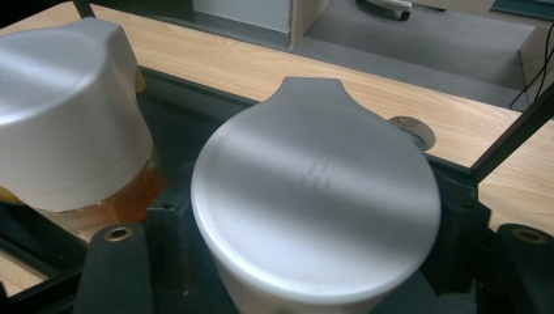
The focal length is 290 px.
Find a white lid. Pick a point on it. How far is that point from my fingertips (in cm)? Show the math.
Where the fingertips would meet: pixel (299, 174), depth ~ 11.2 cm
White lid: pixel (316, 202), depth ~ 6.8 cm
Ahead = object depth - fingertip depth = 6.8 - 11.2 = -4.4 cm
Right of the fingertips ~ 0.1 cm
Down from the fingertips ~ 0.4 cm
Straight-line distance = sqrt(ahead**2 + right**2 + down**2) = sqrt((-4.4)**2 + 0.1**2 + 0.4**2) = 4.4 cm
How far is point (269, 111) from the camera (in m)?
0.09
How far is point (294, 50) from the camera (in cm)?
162.6
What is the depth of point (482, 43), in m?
1.70
